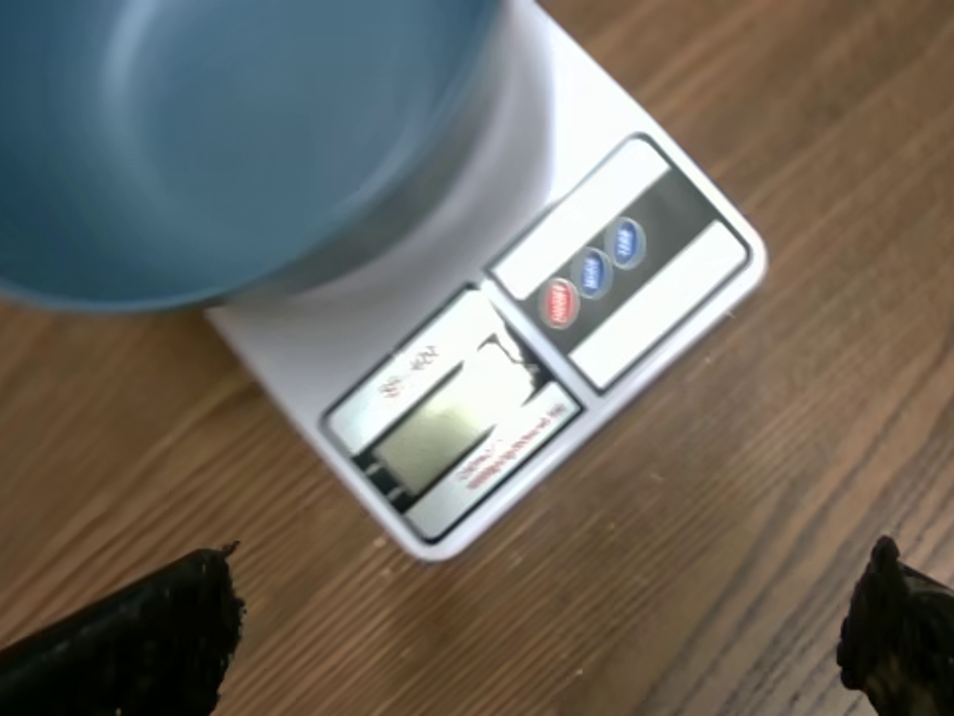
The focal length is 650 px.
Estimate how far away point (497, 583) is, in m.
0.218
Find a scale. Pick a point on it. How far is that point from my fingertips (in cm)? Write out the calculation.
Where the fingertips would meet: at (546, 588), depth ≈ 9.5 cm
Scale: at (446, 366), depth ≈ 20.8 cm
Ahead = object depth − fingertip depth = 20.8 − 9.5 = 11.3 cm
Right of the fingertips ≈ -3.3 cm
Down from the fingertips ≈ -3.2 cm
Straight-line distance = √(ahead² + right² + down²) = √(11.3² + (-3.3)² + (-3.2)²) = 12.2 cm
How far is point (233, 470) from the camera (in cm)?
23.2
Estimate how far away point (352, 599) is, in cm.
22.2
